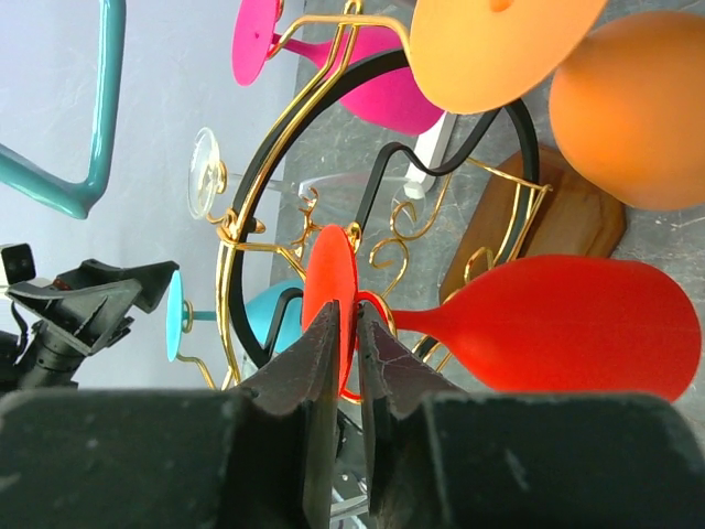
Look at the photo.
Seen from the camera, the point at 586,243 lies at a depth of 348 mm.
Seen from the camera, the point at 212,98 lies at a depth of 822 mm.
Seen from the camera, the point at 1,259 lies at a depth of 439 mm.
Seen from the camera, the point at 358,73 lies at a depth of 227 mm.
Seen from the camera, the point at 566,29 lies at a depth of 110 mm.
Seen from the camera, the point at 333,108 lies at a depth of 707 mm.
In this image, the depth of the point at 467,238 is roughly 453 mm.
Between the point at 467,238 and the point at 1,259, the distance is 484 mm.
